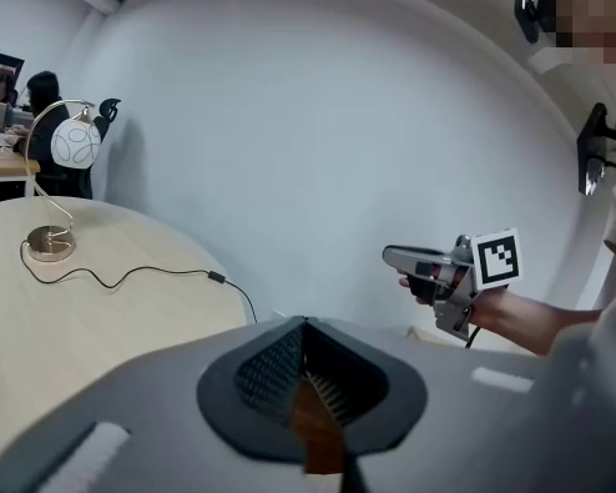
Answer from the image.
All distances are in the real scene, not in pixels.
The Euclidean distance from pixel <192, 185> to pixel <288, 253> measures 72.1 cm.
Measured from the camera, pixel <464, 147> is 80.6 cm away.
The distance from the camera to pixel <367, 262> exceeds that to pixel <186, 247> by 37.3 cm.
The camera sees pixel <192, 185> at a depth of 99.1 cm.
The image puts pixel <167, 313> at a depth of 38.1 cm.
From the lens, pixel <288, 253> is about 105.0 cm away.
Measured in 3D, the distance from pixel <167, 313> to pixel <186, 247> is 34.2 cm.
